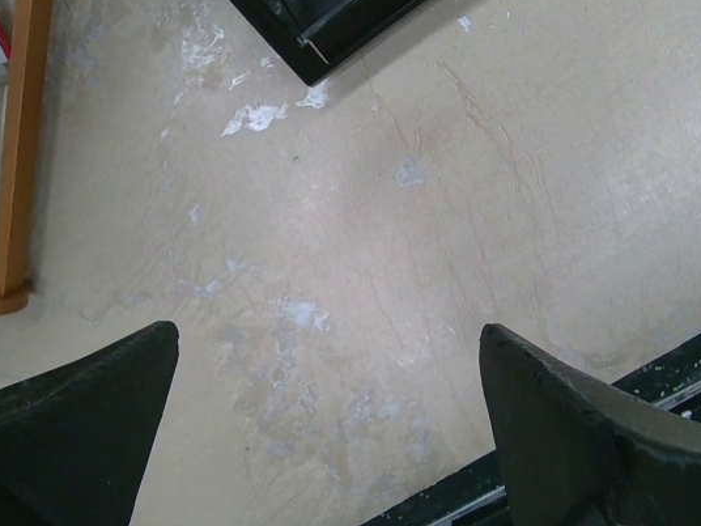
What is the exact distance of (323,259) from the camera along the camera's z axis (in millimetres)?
313

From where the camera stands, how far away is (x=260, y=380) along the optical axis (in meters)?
0.343

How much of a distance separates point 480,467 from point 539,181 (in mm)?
194

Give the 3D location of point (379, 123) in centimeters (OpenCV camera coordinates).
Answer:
(1.7, -7.9, 28.7)

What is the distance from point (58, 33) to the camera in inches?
11.64

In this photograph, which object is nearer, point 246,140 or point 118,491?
point 118,491

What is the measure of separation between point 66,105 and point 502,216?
0.889 feet

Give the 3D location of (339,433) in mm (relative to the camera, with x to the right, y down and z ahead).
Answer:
(-8, 115, 347)

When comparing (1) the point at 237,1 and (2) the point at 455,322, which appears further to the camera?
(2) the point at 455,322

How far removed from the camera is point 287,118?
0.292 metres

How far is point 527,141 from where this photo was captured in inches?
10.99

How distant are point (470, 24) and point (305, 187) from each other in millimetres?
128

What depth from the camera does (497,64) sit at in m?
0.270

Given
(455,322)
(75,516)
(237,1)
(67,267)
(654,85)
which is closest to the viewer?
(75,516)

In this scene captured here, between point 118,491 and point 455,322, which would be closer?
point 118,491

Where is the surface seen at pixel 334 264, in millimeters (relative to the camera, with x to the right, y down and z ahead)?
(-10, 1, 314)

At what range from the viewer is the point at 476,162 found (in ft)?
0.937

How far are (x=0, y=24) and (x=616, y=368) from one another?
16.63 inches

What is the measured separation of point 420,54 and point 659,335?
0.711ft

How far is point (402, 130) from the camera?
0.938 feet

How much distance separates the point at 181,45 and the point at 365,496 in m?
0.316

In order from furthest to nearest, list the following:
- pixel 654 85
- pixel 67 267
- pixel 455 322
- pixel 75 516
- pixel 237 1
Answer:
pixel 67 267, pixel 455 322, pixel 654 85, pixel 237 1, pixel 75 516

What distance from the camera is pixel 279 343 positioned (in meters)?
0.334
